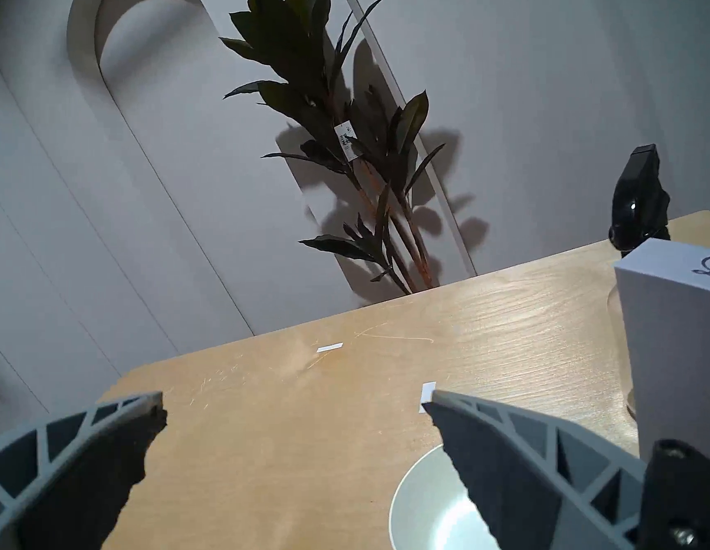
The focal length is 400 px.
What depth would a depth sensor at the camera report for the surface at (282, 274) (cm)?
The surface at (282, 274) sits about 211 cm away.
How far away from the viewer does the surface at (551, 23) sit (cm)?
The camera is 136 cm from the surface at (551, 23).
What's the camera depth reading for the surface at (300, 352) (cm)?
Estimated at 63 cm.
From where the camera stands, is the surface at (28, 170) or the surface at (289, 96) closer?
Should be the surface at (289, 96).
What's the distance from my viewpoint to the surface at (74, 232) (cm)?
That's 190 cm.
